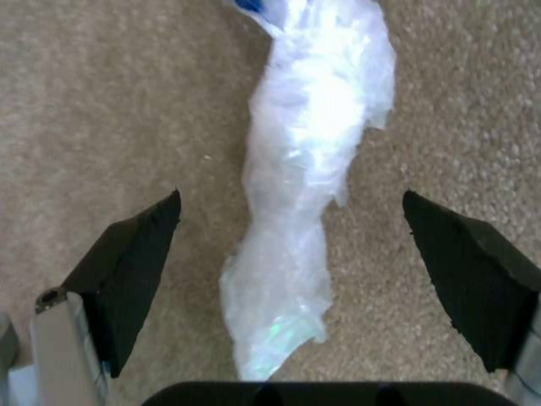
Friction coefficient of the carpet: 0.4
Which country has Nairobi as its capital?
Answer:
Kenya
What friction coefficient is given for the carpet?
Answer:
0.4
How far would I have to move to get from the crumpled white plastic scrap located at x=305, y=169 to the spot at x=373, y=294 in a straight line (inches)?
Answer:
2.9 inches.
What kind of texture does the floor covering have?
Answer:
Speckled, carpet-like
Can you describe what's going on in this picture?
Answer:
A gripper with two dark fingers is open above a brownish carpet. Between the fingers lies a long, crumpled piece of translucent white plastic, with a bit of blue at its top end. The picture is somewhat blurry, and the middle of the plastic looks very bright.
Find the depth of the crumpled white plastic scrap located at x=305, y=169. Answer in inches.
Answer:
4.6 inches.
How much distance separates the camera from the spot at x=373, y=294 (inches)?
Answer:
6.0 inches.
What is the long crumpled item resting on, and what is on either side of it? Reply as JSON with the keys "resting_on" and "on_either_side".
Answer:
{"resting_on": "carpet", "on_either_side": "black gripper fingers"}
